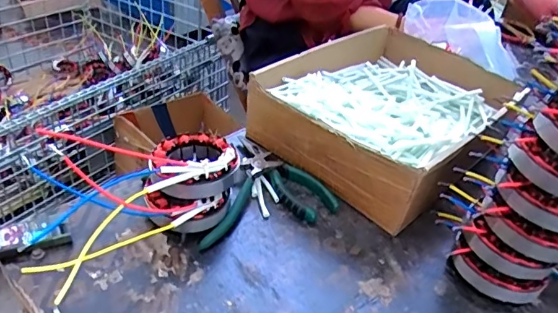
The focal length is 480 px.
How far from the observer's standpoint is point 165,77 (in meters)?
1.251

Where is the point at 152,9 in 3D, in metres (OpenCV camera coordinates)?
(-0.390, -0.454, 1.458)

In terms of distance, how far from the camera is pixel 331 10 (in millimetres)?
983

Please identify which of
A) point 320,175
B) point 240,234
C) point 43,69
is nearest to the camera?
point 240,234

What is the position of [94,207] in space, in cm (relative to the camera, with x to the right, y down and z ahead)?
(-17.4, 4.8, 44.6)

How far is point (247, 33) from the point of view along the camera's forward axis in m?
1.105

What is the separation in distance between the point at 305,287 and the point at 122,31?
4.782 feet

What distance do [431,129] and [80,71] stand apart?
4.205 ft

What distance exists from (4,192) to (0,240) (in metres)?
0.634

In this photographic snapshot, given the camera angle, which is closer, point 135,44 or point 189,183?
point 189,183

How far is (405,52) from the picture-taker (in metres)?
0.774

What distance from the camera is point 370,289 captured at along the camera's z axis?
1.475 ft

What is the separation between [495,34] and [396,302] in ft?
1.356

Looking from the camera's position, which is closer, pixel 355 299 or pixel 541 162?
pixel 541 162

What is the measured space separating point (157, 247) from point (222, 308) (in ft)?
0.296

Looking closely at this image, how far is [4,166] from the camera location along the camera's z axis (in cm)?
94.5

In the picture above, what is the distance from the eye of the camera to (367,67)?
2.360ft

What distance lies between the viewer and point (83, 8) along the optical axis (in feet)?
5.689

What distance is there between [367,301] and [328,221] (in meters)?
0.102

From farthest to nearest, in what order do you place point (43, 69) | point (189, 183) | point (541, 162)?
point (43, 69) → point (189, 183) → point (541, 162)

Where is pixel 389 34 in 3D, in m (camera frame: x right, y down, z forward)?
(0.176, -0.194, 0.760)

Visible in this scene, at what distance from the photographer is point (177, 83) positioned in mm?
1294
